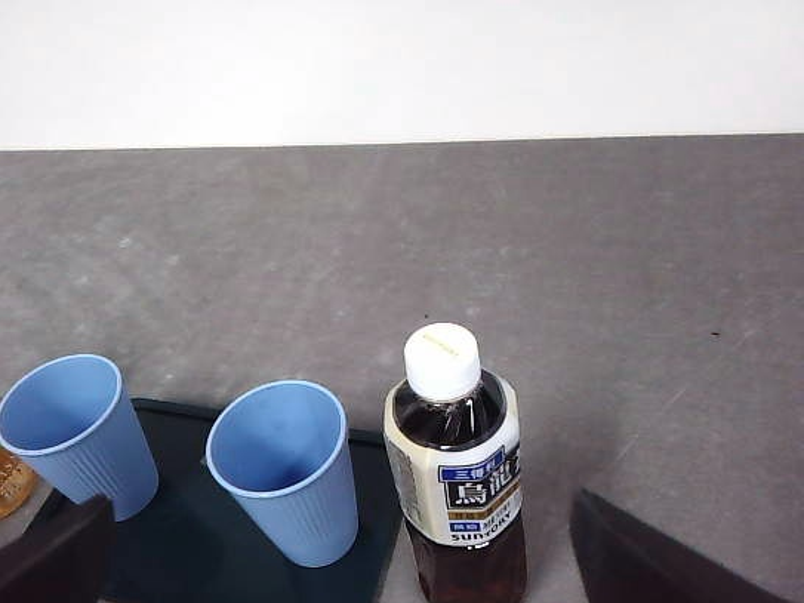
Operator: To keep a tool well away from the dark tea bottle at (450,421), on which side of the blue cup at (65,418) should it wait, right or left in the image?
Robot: Left
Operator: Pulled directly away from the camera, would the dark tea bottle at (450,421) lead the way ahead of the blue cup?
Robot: No
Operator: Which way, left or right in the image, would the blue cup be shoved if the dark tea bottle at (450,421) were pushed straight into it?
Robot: Left
